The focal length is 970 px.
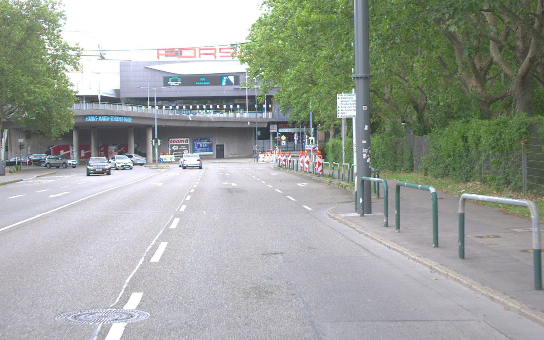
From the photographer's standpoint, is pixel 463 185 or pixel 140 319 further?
pixel 463 185

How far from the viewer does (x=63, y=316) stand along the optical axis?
9.15 metres

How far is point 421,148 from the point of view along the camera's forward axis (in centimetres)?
5110

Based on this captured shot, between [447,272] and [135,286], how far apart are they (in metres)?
3.87

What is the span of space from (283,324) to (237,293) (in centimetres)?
197

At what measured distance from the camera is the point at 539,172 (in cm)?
2877

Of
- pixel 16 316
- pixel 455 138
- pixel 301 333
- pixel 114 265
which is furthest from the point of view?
pixel 455 138

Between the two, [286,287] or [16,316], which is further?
[286,287]

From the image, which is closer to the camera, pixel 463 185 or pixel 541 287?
pixel 541 287

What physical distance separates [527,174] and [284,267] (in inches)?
613

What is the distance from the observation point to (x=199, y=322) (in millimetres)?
8838

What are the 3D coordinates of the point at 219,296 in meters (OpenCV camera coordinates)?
(-0.55, 1.38, 10.38)

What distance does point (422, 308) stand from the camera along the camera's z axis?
9.66 metres

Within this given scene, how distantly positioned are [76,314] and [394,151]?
4951 cm

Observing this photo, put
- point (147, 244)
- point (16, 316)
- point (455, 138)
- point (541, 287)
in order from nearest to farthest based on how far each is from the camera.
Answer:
point (16, 316)
point (541, 287)
point (147, 244)
point (455, 138)

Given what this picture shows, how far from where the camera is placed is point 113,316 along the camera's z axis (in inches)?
358

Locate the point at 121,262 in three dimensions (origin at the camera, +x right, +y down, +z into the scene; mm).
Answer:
(-2084, 1337, 13634)

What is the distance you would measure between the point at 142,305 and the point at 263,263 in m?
3.89

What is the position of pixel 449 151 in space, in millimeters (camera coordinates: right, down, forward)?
(7899, -671, 42702)

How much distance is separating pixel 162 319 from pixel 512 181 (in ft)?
69.0

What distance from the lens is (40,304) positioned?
9847 millimetres

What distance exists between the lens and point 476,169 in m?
35.2

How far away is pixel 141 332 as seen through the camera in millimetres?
8291
